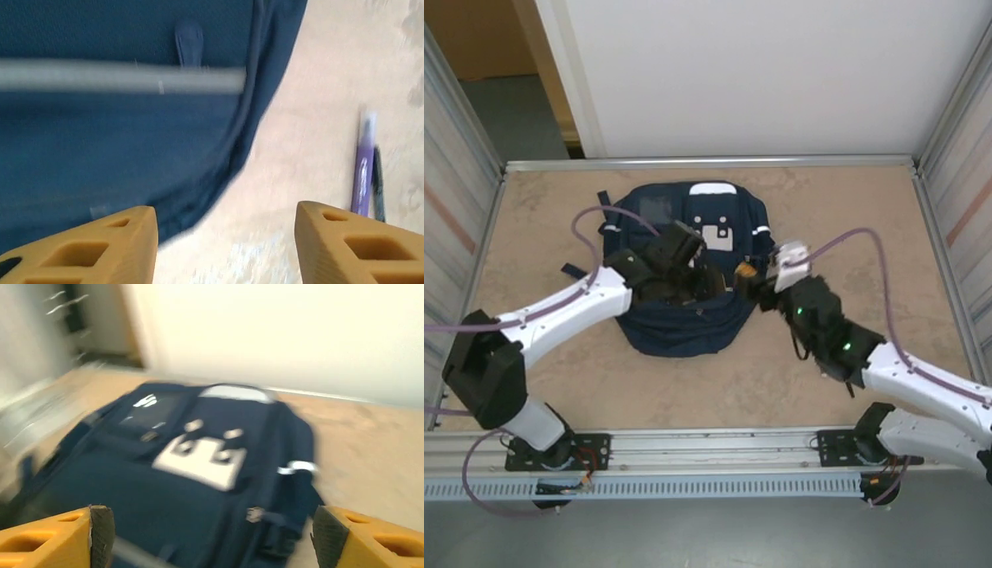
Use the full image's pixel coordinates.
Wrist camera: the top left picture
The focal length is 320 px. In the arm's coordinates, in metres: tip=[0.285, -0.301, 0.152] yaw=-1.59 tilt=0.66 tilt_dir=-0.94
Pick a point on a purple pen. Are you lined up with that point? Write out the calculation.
Purple pen: pixel (363, 169)
Going straight down, the gripper lands at: (145, 162)
Offset right in the picture ≈ 0.245 m
Offset up in the picture ≈ -0.052 m
Picture right, in the arm's axes = (cos(yaw), sin(yaw)) = (cos(-1.59), sin(-1.59)) = (-0.019, -1.000)
Picture up, in the arm's axes = (-sin(yaw), cos(yaw)) = (1.000, -0.019)
Move = offset right × picture right + offset up × picture up = 0.245 × (-0.019, -1.000) + (-0.052) × (1.000, -0.019) = (-0.057, -0.244) m
New position = tip + move = (0.285, -0.301) + (-0.057, -0.244) = (0.228, -0.545) m
Length of the move = √((-0.057)² + (-0.244)²) = 0.251 m
Lined up (within 0.02 m)? 0.251 ≥ 0.02, so no
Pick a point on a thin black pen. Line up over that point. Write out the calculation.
Thin black pen: pixel (378, 185)
Going straight down, the gripper lands at: (145, 162)
Offset right in the picture ≈ 0.276 m
Offset up in the picture ≈ -0.076 m
Picture right, in the arm's axes = (cos(yaw), sin(yaw)) = (cos(-1.59), sin(-1.59)) = (-0.019, -1.000)
Picture up, in the arm's axes = (-sin(yaw), cos(yaw)) = (1.000, -0.019)
Move = offset right × picture right + offset up × picture up = 0.276 × (-0.019, -1.000) + (-0.076) × (1.000, -0.019) = (-0.081, -0.275) m
New position = tip + move = (0.285, -0.301) + (-0.081, -0.275) = (0.204, -0.576) m
Length of the move = √((-0.081)² + (-0.275)²) = 0.287 m
Already lined up (within 0.02 m)? 0.287 ≥ 0.02, so no
